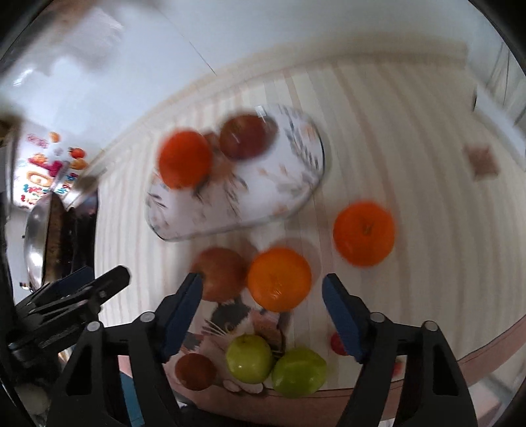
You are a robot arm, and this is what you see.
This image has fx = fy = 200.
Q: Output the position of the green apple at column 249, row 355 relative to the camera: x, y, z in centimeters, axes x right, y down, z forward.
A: (-1.2, 13.4, 17.5)
